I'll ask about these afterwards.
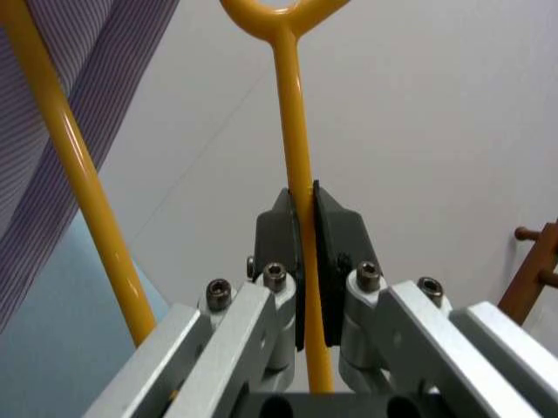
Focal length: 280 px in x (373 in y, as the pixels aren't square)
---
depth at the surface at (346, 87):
71.3 centimeters
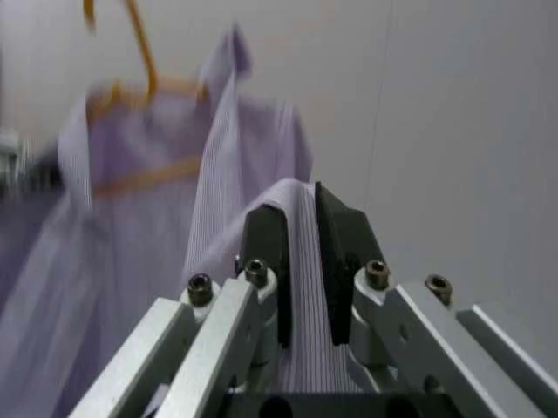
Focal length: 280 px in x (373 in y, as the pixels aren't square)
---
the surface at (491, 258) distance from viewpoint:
48.8 centimeters
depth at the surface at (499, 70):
51.2 centimeters
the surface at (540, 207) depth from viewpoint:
45.8 centimeters
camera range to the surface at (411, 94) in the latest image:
60.3 centimeters
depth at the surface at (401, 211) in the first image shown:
71.4 centimeters
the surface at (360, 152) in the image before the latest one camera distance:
71.6 centimeters
